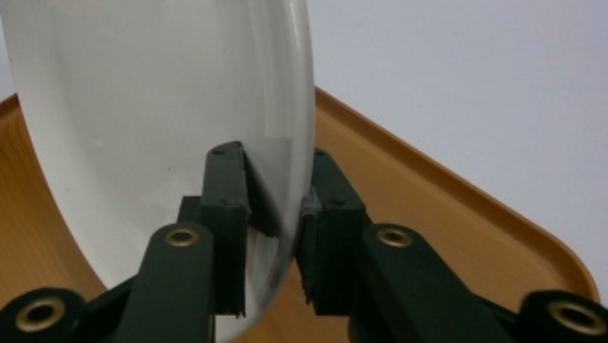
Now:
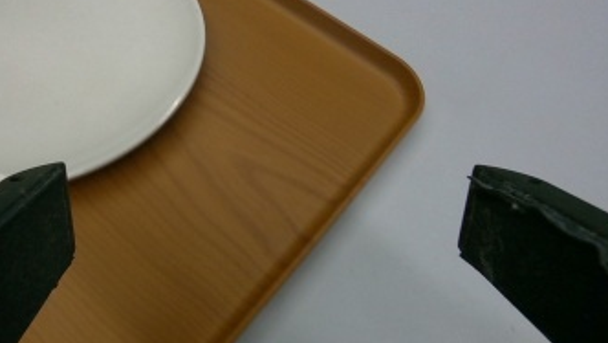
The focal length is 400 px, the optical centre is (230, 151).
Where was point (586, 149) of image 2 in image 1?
out of view
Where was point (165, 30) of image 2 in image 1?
hidden
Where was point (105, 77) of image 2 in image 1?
hidden
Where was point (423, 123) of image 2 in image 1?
hidden
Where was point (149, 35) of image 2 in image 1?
hidden
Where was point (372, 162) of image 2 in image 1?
out of view
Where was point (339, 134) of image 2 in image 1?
out of view
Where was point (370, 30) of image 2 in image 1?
[506, 182]
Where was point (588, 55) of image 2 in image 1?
out of view
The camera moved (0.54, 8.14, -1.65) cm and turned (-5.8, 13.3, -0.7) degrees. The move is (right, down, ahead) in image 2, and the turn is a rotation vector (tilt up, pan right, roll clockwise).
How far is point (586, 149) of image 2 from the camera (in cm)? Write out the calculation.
In image 1: out of view, so can't triangulate
Depth ≈ 24.1 cm
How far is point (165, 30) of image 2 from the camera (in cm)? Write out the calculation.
In image 1: hidden, so can't triangulate
Depth ≈ 25.8 cm
